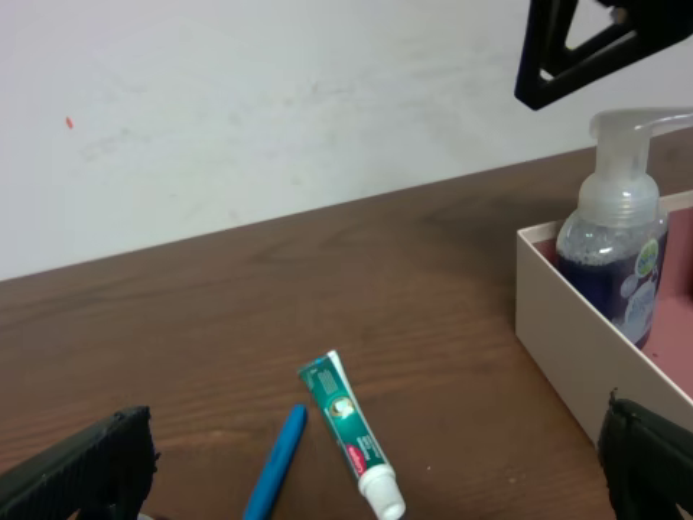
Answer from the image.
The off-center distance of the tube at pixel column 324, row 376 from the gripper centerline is 3.1 cm left.
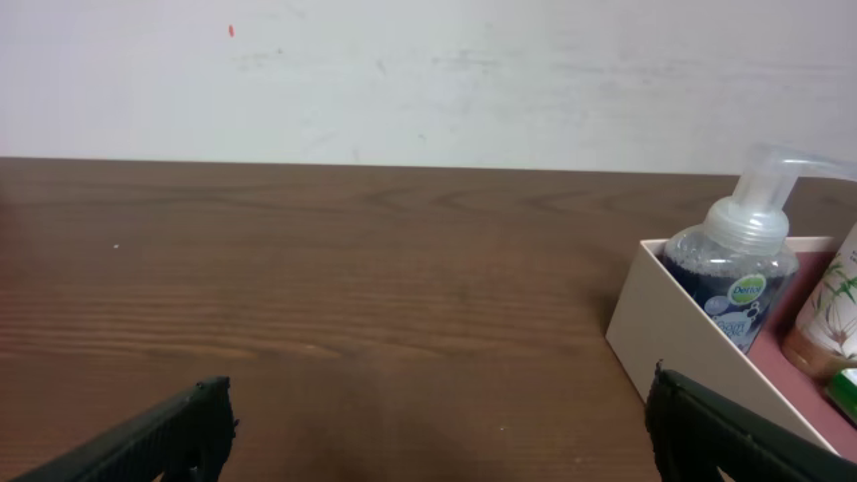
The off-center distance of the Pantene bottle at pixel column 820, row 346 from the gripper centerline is 27.5 cm right.
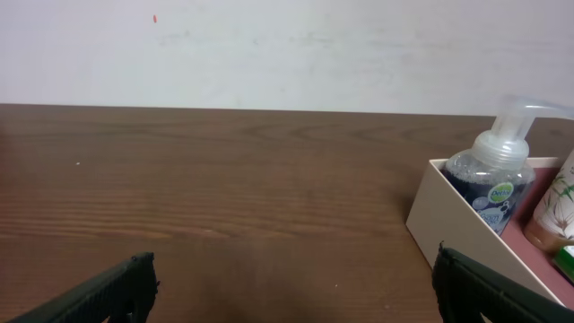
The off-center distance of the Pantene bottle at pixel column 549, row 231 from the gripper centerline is 27.5 cm right.
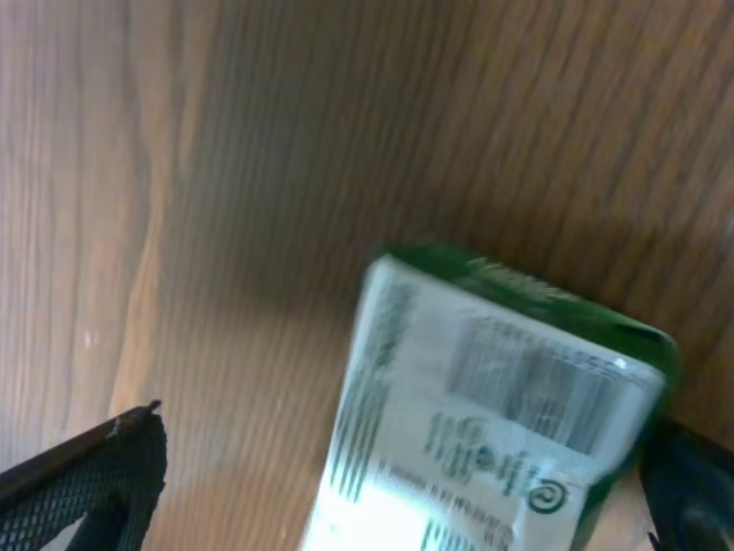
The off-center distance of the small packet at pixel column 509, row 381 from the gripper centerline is 1.8 cm right.
